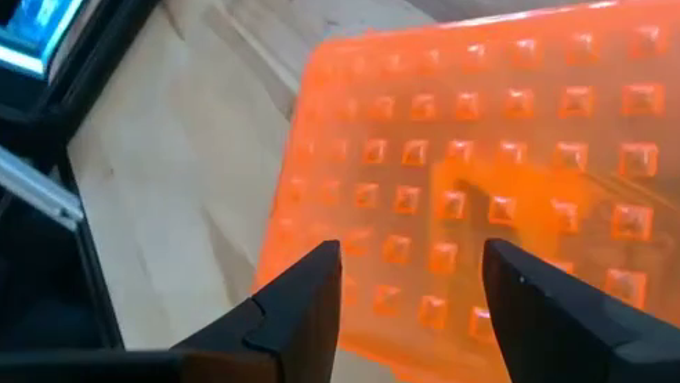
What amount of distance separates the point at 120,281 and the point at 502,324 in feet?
1.141

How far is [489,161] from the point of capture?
137mm

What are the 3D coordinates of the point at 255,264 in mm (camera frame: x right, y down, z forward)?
(-51, 45, 280)

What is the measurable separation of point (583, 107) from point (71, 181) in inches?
19.02

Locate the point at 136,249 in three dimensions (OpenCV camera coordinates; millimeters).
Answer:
(-159, 45, 366)

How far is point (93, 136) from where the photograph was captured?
464mm

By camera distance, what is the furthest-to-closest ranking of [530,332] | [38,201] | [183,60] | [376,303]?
[38,201] > [183,60] > [376,303] > [530,332]

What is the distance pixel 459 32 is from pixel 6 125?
18.49 inches

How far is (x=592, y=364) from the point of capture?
0.197 ft

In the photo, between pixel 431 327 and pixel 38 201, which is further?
pixel 38 201

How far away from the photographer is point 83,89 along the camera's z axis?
47.4cm

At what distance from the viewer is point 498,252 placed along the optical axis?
9.5cm

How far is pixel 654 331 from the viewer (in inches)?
2.37

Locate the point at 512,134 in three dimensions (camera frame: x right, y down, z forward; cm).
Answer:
(5.3, -1.7, 13.4)

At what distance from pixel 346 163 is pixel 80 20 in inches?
18.63

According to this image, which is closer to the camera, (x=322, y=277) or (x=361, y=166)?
(x=322, y=277)

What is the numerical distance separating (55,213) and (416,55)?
40.7 cm

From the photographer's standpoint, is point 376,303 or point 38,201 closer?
point 376,303

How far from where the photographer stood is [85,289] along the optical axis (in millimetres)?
409

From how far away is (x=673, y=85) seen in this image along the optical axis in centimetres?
10.9

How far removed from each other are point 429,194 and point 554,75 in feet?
0.175

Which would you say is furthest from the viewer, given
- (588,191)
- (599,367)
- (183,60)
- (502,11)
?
(183,60)

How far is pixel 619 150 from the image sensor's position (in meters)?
0.115
